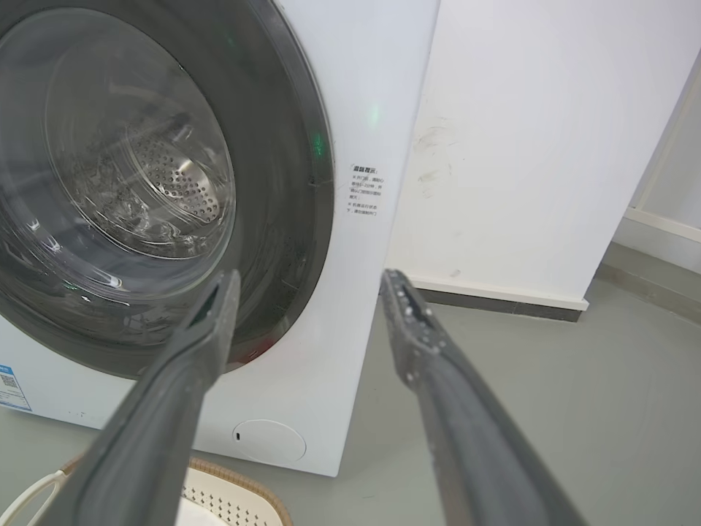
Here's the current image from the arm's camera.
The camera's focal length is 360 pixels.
**Question:** Length of the straight line joining the surface at [640, 225] and the surface at [287, 285]?
**Answer:** Approx. 150.0 cm.

**Question:** How far does the surface at [438, 183] lie from the point of view of this shot?
**Answer:** Approx. 92.9 cm.

**Question:** Please determine how far apart the surface at [62, 389] and the surface at [656, 448] are.
**Answer:** Approx. 110.3 cm.

